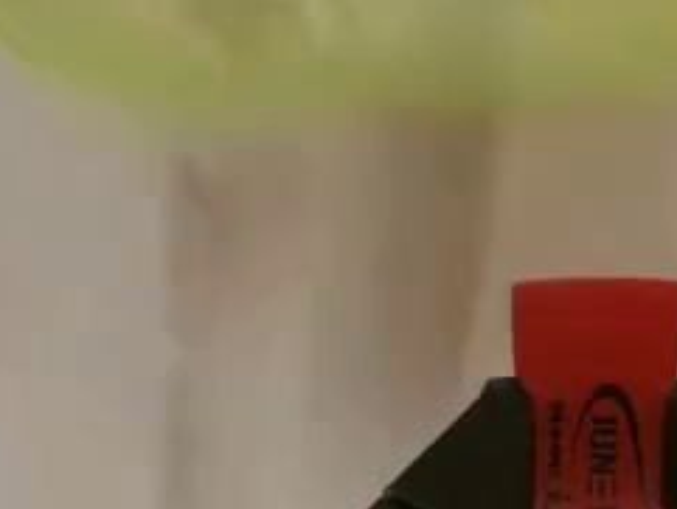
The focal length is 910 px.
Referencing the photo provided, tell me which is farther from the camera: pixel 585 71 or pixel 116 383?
pixel 116 383

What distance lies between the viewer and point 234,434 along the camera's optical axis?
0.506 feet

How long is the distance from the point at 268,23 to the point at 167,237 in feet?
0.122

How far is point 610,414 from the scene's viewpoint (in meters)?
0.095

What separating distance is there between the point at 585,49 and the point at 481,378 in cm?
5.3

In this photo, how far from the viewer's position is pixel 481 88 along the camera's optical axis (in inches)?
5.40

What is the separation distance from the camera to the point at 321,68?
14.3 centimetres

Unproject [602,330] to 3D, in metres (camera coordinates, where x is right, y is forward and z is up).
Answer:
(0.028, 0.095, -0.008)

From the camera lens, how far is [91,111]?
153 mm

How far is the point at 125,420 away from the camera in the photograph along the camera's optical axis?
0.520 ft

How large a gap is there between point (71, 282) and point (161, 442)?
0.030 meters

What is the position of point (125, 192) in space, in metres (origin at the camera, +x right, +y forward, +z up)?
(-0.033, 0.153, 0.010)

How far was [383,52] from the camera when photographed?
140 mm

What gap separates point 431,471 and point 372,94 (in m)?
0.076

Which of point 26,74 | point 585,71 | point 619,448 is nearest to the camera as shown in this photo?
point 619,448

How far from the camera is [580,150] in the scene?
5.30 inches

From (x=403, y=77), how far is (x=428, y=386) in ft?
0.159

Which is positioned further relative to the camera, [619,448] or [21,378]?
[21,378]

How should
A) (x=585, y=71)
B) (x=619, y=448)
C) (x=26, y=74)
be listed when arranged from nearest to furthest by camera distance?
(x=619, y=448)
(x=585, y=71)
(x=26, y=74)

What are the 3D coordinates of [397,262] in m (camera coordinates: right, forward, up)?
(0.010, 0.144, -0.001)

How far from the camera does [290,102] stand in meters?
0.145

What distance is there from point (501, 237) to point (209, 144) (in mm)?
48

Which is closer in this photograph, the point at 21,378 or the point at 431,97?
the point at 431,97
